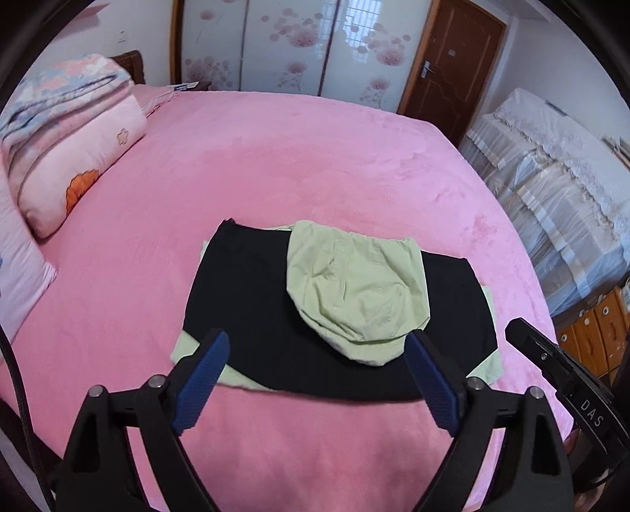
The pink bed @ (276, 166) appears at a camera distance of 63.0 centimetres.
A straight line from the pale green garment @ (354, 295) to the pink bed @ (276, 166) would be 44.4 centimetres long.
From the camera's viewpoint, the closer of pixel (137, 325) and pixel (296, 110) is pixel (137, 325).
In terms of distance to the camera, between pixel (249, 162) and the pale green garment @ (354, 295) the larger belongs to pixel (249, 162).
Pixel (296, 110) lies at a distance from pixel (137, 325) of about 108.6 centimetres.
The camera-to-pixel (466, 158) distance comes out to 155.7 centimetres.
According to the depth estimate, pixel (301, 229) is 42.6 centimetres from the camera.
